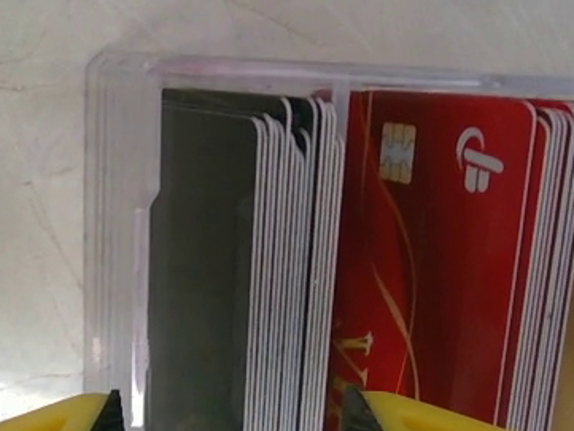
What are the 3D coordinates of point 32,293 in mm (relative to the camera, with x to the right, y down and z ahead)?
(-66, 20, 158)

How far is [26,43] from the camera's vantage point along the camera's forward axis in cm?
14.5

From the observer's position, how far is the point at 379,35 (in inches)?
6.22

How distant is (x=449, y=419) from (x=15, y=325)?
120 mm

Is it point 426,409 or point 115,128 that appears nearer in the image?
point 426,409

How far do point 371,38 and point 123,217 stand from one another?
0.077 m

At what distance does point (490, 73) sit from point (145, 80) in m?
0.088

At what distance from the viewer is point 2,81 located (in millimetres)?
146

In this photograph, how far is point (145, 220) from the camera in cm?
15.8

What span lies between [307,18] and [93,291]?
89 mm

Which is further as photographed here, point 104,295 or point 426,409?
point 104,295

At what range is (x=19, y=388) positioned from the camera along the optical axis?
16.3cm

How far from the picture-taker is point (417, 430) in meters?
0.080

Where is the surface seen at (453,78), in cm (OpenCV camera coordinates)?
(4.2, -3.5, 16.3)

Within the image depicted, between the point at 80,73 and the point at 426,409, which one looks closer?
the point at 426,409

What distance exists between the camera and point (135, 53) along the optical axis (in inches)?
5.88

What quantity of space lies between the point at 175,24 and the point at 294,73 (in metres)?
0.032

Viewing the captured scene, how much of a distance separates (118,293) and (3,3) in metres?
0.078

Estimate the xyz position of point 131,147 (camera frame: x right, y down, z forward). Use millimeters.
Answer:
(-39, -17, 154)

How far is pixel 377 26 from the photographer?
15.7 cm

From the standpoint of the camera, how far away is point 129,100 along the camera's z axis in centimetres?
15.2
